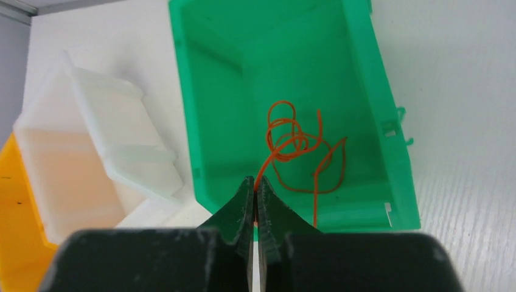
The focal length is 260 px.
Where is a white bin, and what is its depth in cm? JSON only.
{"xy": [103, 188], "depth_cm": 31.1}
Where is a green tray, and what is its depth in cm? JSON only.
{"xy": [268, 51], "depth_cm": 23.0}
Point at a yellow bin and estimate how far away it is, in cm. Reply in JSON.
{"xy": [27, 252], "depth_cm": 34.3}
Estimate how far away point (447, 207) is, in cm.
17.2
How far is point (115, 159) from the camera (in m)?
0.214
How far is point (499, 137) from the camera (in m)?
0.160
